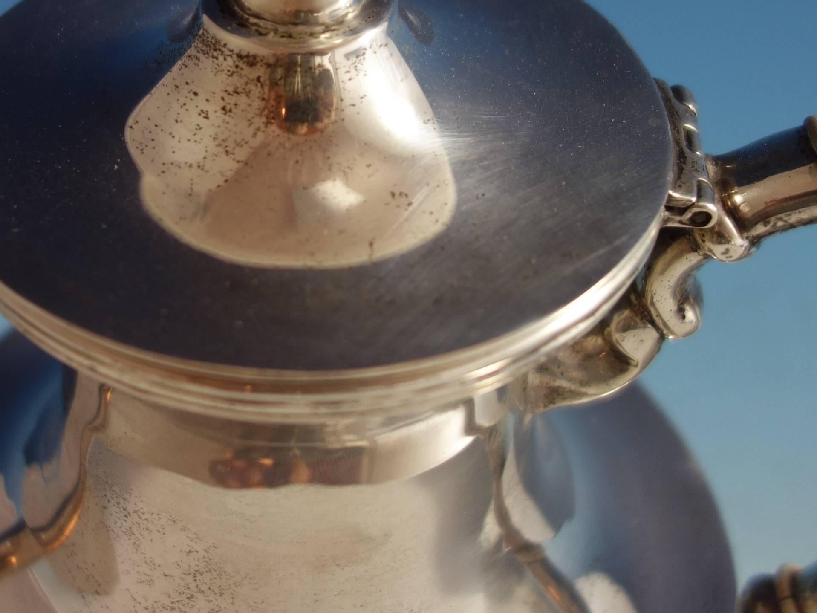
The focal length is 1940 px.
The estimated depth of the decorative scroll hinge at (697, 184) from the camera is 8 inches.
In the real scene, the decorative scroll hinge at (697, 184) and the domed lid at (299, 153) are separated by 2 inches, point to point.
